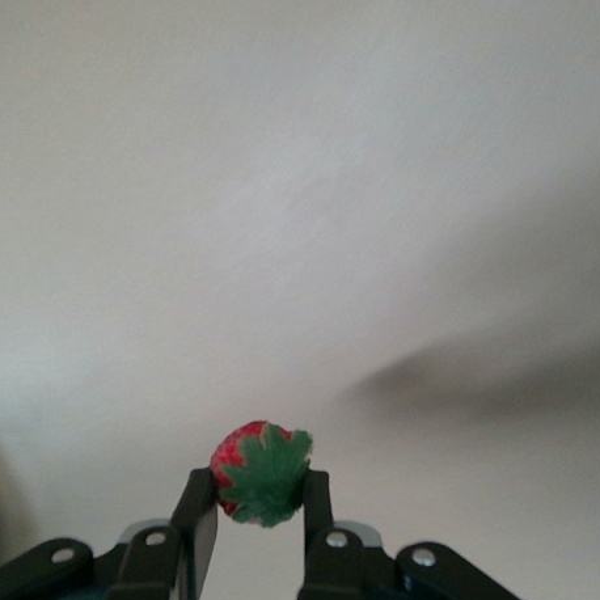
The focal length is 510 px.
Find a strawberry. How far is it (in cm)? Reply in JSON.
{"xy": [260, 473], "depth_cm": 14.9}
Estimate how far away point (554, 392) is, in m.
0.21
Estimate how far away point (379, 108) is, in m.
0.21
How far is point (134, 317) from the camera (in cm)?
28.0
